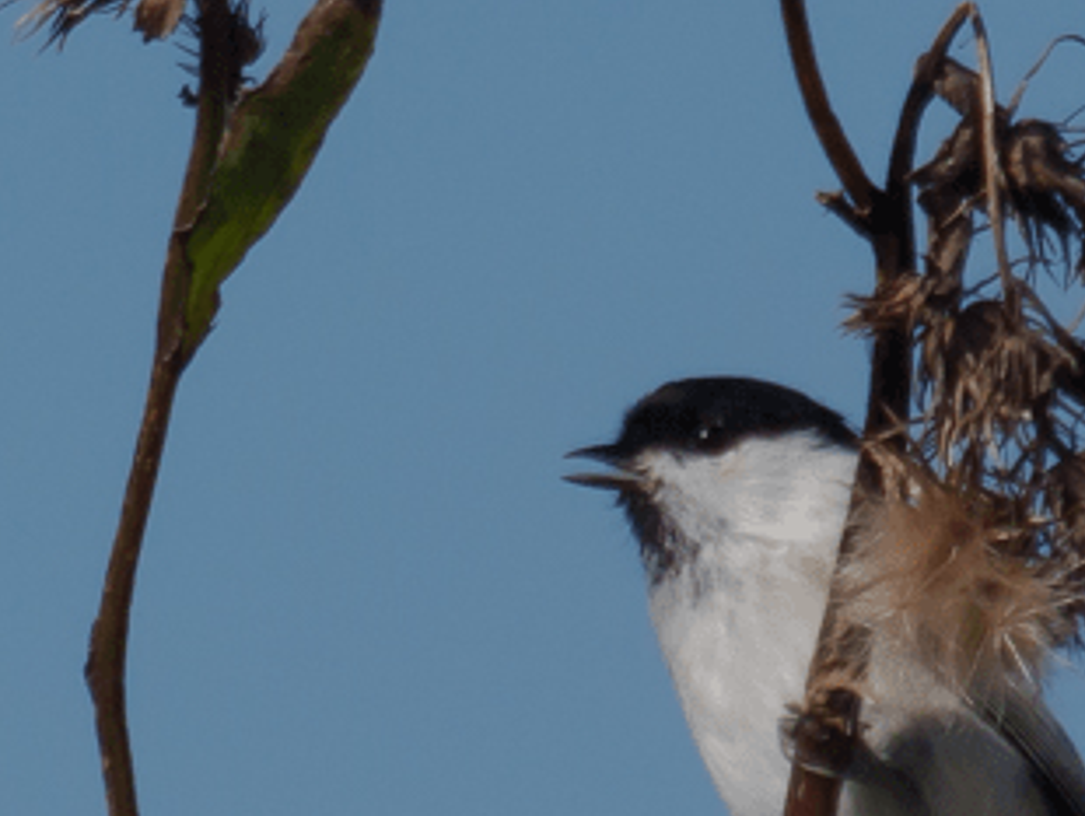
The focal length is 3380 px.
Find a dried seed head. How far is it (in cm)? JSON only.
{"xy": [953, 583], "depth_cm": 37.3}
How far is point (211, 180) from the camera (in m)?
0.338
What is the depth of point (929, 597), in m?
0.372
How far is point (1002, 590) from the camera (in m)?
0.376
